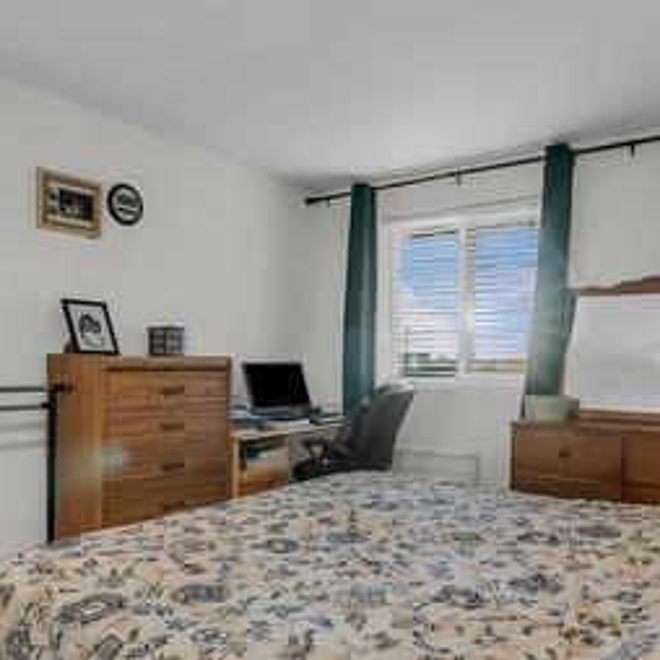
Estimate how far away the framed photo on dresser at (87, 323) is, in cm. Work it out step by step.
Endpoints: (62, 299), (120, 352)
Physical size ≈ 40.0 cm
Size in pixels = √((120 − 62)² + (352 − 299)²) = 79 px
Focal length ≈ 630 px
Distance from the camera = focal length × physical size ÷ size in pixels = 630 × 40.0 ÷ 79 = 319.0 cm
